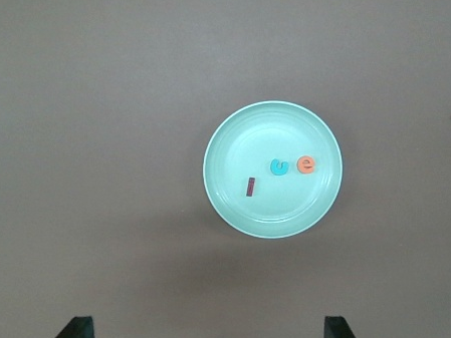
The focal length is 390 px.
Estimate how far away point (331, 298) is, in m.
0.61
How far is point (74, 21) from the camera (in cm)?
54.5
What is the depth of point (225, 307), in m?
0.61
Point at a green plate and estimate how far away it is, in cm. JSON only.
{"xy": [286, 201], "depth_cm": 57.8}
